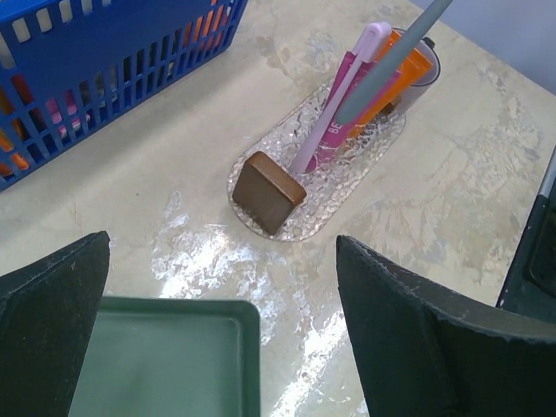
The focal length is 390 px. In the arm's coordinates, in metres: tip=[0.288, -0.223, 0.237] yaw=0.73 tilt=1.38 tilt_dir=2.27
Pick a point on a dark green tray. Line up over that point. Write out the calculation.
Dark green tray: pixel (163, 357)
Spot straight below the gripper: (191, 336)
Offset right in the image ≈ -0.022 m
Offset up in the image ≈ -0.018 m
Image right, in the arm's axes = (cos(yaw), sin(yaw)) = (cos(0.73), sin(0.73)) = (0.745, 0.667)
Image up, in the arm's axes = (-sin(yaw), cos(yaw)) = (-0.667, 0.745)
Move = offset right · image right + offset up · image up = -0.022 · (0.745, 0.667) + (-0.018) · (-0.667, 0.745) = (-0.004, -0.028) m
Goal = tip + move = (0.288, -0.223) + (-0.004, -0.028) = (0.284, -0.251) m
Distance to move = √((-0.004)² + (-0.028)²) = 0.028 m
Already lined up (within 0.02 m)? 0.028 ≥ 0.02, so no
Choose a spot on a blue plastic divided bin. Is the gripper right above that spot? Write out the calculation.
Blue plastic divided bin: pixel (32, 71)
Spot straight below the gripper: (191, 336)
Offset right in the image ≈ -0.131 m
Offset up in the image ≈ 0.153 m
Image right, in the arm's axes = (cos(yaw), sin(yaw)) = (cos(0.73), sin(0.73)) = (0.745, 0.667)
Image up, in the arm's axes = (-sin(yaw), cos(yaw)) = (-0.667, 0.745)
Move = offset right · image right + offset up · image up = -0.131 · (0.745, 0.667) + 0.153 · (-0.667, 0.745) = (-0.200, 0.027) m
Goal = tip + move = (0.288, -0.223) + (-0.200, 0.027) = (0.088, -0.196) m
Distance to move = √((-0.200)² + 0.027²) = 0.202 m
Lined up (within 0.02 m)? 0.202 ≥ 0.02, so no
